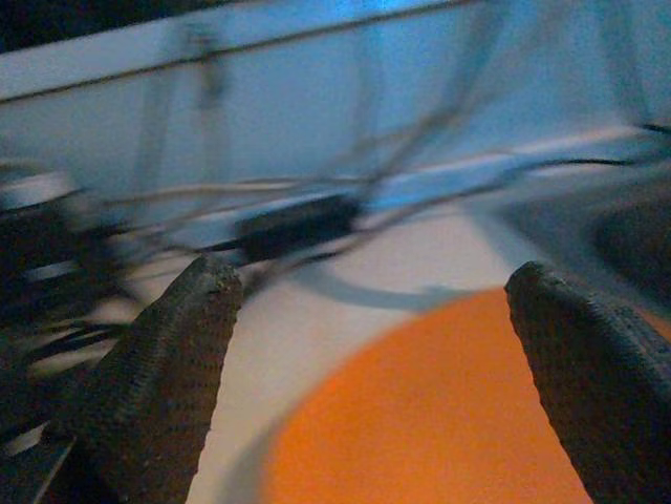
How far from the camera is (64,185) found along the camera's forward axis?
421mm

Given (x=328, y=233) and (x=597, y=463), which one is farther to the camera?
(x=328, y=233)

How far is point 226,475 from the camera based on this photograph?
0.233m

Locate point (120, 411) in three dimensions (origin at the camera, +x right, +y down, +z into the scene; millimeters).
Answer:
(-29, 21, 57)

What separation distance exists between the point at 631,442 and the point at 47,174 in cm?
49.0

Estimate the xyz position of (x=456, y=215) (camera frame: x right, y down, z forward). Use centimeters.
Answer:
(12.6, -4.2, 45.8)

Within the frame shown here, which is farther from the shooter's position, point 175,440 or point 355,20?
point 355,20

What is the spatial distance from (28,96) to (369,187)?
1.171 ft

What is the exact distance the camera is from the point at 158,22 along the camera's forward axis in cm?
38.6

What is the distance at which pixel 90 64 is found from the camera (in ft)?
1.321

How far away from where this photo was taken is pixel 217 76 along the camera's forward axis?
0.418 meters

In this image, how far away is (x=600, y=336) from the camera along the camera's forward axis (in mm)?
69

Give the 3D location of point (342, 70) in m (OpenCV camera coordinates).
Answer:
(0.004, -0.183, 0.424)

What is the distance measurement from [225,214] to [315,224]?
111 mm

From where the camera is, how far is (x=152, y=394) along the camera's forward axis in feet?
0.202

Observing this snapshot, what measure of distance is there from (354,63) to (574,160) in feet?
0.898

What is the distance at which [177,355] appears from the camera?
69mm

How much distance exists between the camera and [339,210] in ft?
1.495

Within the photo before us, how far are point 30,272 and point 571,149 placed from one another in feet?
1.880

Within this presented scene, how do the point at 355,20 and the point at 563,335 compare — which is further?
the point at 355,20

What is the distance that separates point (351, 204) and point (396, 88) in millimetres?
127
